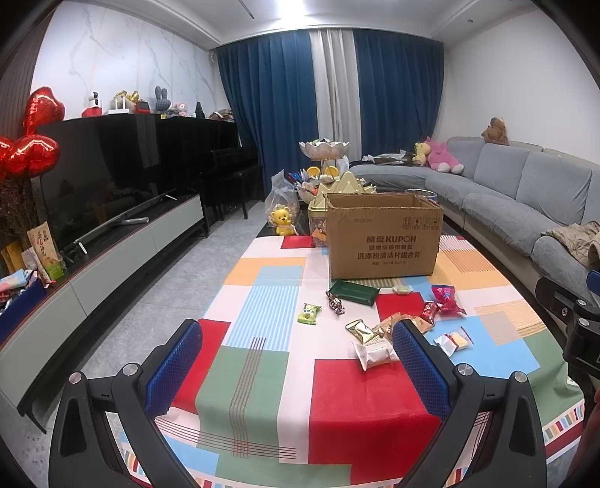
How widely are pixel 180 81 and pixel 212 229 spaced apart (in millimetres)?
1748

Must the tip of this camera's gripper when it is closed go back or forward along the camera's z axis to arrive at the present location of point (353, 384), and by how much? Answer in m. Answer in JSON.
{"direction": "forward", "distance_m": 0.124}

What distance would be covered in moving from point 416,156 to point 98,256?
3003 millimetres

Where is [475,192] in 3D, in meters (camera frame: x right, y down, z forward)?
(1.230, -0.432, 1.197)

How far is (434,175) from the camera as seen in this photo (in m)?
1.810

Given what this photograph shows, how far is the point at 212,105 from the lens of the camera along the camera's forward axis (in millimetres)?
2510

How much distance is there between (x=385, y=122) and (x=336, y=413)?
120.78 inches

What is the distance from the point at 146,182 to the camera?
1.449 metres

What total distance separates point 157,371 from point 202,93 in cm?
322.2

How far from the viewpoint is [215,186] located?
2109mm

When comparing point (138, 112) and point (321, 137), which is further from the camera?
point (321, 137)

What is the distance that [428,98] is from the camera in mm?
2120

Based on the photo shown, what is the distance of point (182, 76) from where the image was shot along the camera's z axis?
5.709 feet

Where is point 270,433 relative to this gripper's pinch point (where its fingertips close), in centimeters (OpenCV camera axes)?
(-3.3, 18.0, 8.6)

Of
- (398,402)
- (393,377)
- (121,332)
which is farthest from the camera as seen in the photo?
(121,332)

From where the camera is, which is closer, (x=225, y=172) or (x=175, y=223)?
(x=175, y=223)

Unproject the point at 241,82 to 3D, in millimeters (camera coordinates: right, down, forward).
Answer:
(-724, -2243, 2312)

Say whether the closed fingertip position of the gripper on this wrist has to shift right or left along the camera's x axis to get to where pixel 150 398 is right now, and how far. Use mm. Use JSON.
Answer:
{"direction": "left", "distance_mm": 48}

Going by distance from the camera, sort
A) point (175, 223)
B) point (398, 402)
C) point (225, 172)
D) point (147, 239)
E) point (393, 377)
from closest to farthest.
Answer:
point (398, 402)
point (393, 377)
point (147, 239)
point (175, 223)
point (225, 172)

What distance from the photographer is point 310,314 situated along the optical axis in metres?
0.371

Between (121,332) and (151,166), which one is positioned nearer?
(121,332)

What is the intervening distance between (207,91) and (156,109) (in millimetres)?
1221

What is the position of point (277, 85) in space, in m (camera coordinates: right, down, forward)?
(-0.250, -2.110, 2.291)

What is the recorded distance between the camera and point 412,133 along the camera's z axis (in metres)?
2.415

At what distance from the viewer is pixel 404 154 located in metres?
2.181

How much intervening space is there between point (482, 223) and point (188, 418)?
1533mm

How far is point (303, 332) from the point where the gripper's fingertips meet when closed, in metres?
0.238
